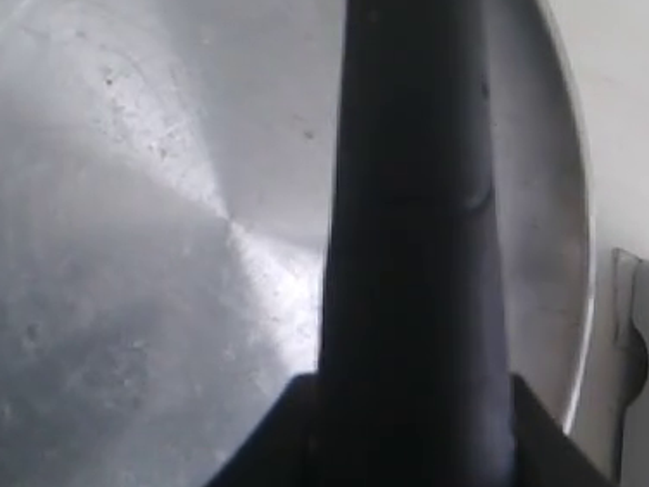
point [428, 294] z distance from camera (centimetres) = 8
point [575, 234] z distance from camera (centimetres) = 22
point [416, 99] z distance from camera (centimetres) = 9
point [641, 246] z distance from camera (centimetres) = 26
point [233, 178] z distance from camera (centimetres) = 18
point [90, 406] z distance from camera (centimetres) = 16
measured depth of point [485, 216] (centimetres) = 9
